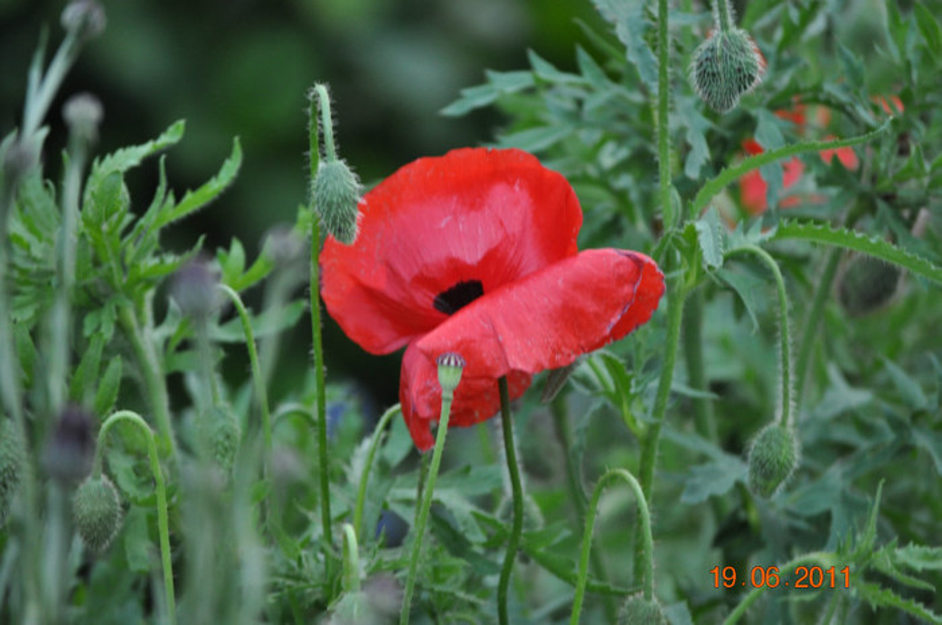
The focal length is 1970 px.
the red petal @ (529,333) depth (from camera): 0.442 m
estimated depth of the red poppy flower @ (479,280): 0.478 m
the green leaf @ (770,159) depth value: 0.482 m
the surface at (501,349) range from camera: 0.439 m
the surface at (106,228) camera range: 0.511 m
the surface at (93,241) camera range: 0.507 m
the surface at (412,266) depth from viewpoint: 0.477 m
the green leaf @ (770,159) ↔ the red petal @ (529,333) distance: 0.084 m
